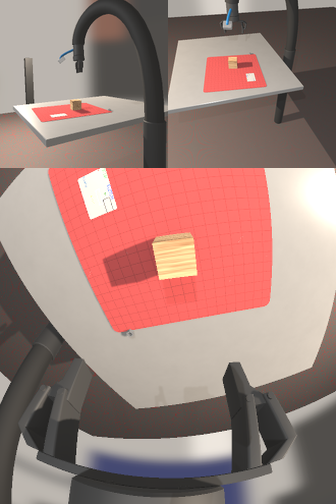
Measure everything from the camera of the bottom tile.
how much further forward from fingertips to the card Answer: Around 23.3 centimetres forward.
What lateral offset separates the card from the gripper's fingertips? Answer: I'd say 11.4 centimetres left.
